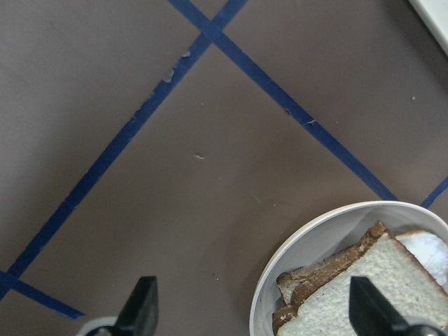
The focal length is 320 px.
The forward offset of the plate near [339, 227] from the gripper's fingertips along the gripper's pointing direction is 4.7 inches.
The forward offset of the bread near [316, 308] from the gripper's fingertips along the gripper's pointing direction is 3.7 inches.
You point straight at the bread near [316, 308] after moving 2.4 inches to the right and 2.6 inches down.
Compared with the jaws, the plate is off to the right.
